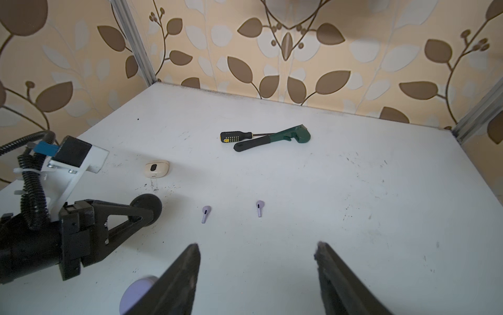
Determine the left-right offset of the green wrench at pixel x=272, y=138 from the fingertips.
=> Right 50 mm
How much left-right adjustment before the fingers are lined up with the cream case at pixel x=156, y=168?
=> Left 238 mm
How much approach distance remains between the fingertips and the green wrench at pixel x=272, y=138?
=> 412 mm
gripper pushed 430 mm where it points... still short of the cream case at pixel x=156, y=168?
=> No
